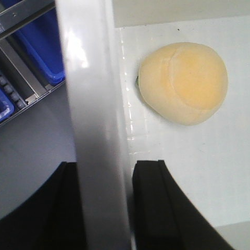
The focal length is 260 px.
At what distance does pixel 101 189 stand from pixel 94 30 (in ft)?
0.148

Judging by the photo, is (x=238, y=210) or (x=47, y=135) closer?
(x=238, y=210)

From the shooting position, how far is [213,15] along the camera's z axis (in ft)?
0.980

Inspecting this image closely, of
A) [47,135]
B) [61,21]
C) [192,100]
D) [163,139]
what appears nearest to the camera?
[61,21]

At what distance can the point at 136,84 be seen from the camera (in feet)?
0.929

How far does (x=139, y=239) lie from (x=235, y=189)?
289 mm

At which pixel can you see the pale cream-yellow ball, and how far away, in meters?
(184, 82), 0.249 meters

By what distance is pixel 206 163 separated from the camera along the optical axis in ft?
1.042

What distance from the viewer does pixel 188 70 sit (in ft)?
0.820

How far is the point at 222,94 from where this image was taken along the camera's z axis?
10.64 inches

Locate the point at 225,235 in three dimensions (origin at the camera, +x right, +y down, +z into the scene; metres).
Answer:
(0.118, 0.129, 0.313)

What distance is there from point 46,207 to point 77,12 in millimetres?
55

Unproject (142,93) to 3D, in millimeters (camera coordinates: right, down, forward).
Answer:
(18, -33, 271)

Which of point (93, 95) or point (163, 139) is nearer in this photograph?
point (93, 95)

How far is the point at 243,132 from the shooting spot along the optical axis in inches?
12.83

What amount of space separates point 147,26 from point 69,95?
0.241 m

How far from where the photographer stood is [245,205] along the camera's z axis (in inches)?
13.03

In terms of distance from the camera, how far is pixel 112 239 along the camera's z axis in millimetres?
76
